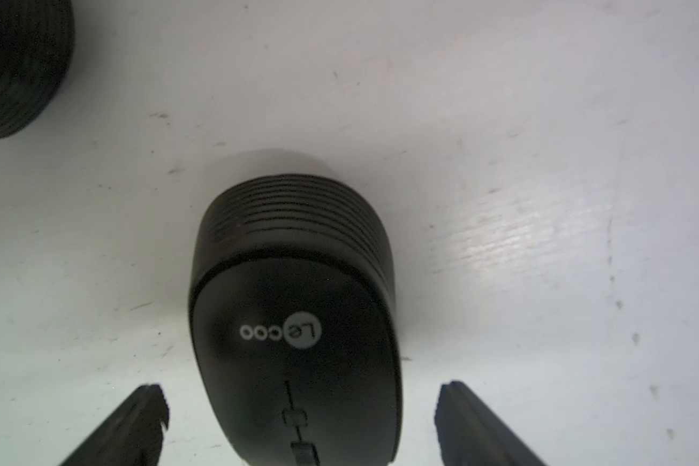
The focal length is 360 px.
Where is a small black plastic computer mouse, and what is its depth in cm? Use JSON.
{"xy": [293, 275], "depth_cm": 8.4}
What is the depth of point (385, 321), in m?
0.087
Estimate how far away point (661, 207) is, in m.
0.096
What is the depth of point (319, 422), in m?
0.095
